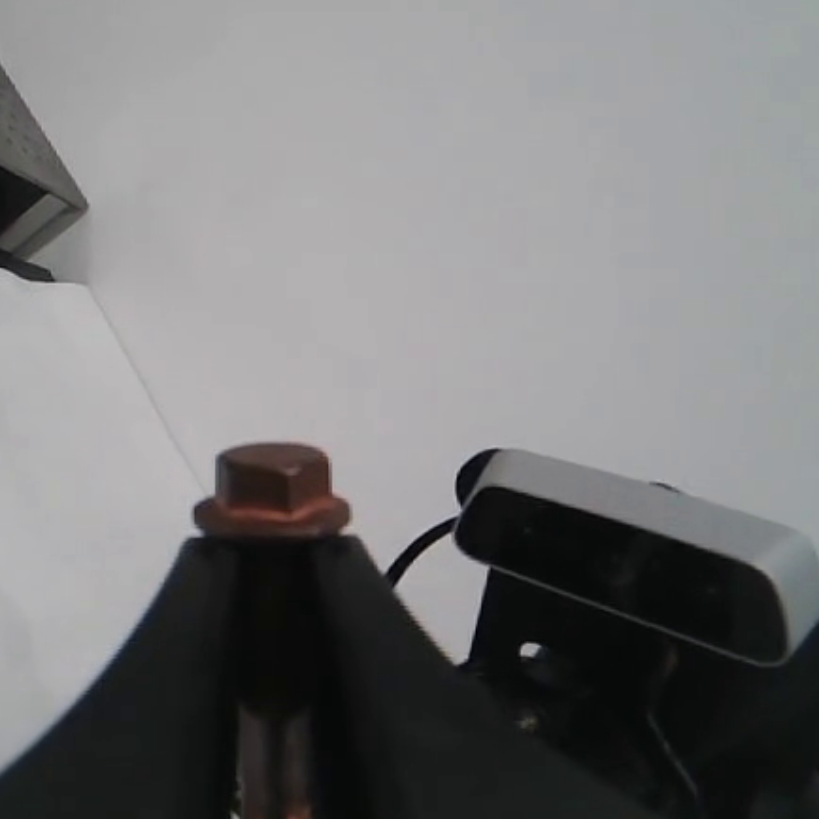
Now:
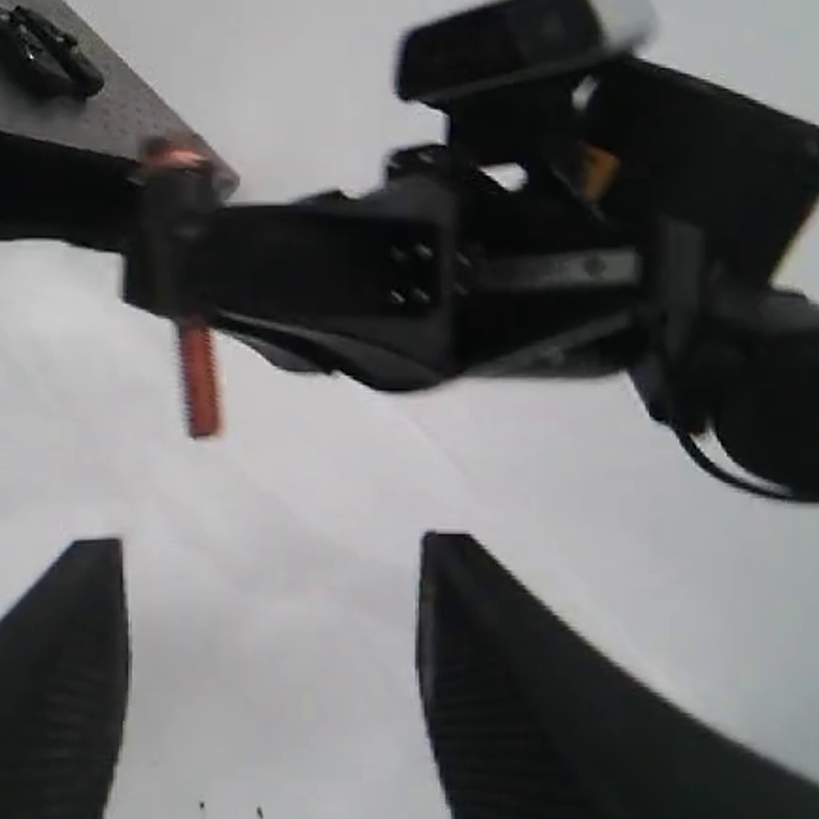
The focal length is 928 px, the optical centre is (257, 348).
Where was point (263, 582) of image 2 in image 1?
[8, 637]
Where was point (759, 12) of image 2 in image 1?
[610, 174]
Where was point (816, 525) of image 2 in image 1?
hidden
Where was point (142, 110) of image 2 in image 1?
[0, 106]
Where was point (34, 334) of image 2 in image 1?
out of view
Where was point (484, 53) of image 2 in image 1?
moved
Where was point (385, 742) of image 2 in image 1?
out of view
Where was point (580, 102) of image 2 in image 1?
moved
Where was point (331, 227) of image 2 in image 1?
moved
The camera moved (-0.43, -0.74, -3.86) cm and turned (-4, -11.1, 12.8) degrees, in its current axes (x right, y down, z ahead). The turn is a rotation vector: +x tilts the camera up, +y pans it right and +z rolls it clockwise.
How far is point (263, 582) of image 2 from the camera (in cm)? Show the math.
In image 1: (8, 637)
Lens distortion: small
With the camera's turn undone = (8, 637) rotated by (4, 11.1, -12.8) degrees = (254, 587)
Disparity in x = 254 - 263 = -9 px, too small to triangulate
Depth by eye: about 51.1 cm
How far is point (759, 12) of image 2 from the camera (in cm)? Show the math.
In image 1: (610, 174)
Lens distortion: small
With the camera's turn undone = (610, 174) rotated by (4, 11.1, -12.8) degrees = (780, -19)
Disparity in y = -19 - 12 = -31 px
Pixels from centre = -19 - 348 = -367 px
Depth = (focal length * move down - pixels from centre * move ahead) / disparity = (928 * (-0.74) - (-367) * (-3.86)) / (-31) = (-686.72 - 1416.62) / (-31) = -2103.34 / (-31) = 67.8 cm
